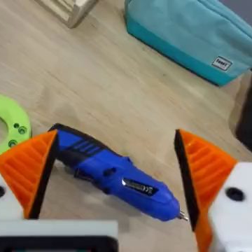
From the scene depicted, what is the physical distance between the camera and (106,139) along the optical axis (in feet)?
1.176

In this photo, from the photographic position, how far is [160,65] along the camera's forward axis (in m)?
0.424

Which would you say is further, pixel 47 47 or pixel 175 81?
pixel 175 81

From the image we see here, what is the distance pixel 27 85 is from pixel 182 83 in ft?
0.817

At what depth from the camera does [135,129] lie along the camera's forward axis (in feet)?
1.253

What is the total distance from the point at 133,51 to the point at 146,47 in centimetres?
2.6

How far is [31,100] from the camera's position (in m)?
0.323

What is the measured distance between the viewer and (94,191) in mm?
338

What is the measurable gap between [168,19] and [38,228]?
356 mm

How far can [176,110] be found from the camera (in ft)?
1.382

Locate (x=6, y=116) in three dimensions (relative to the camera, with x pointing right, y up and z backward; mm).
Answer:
(-138, 11, -288)

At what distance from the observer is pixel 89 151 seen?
30.8 centimetres

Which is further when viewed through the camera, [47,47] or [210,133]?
[210,133]

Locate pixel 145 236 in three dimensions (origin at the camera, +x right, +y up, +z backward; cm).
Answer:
(2.6, -15.2, -35.8)

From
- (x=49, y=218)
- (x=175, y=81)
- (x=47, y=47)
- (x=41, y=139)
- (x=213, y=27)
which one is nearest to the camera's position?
(x=41, y=139)

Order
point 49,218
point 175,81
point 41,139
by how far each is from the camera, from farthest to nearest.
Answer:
point 175,81 > point 49,218 > point 41,139

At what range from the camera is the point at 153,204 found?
32.2cm

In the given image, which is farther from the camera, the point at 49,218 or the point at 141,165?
the point at 141,165

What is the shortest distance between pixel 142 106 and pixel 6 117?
19.6cm

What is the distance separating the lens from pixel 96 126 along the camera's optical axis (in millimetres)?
356

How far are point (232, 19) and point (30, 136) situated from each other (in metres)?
0.320

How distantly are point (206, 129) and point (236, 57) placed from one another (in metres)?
0.126

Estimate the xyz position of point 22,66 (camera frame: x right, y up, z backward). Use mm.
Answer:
(-136, 78, -326)
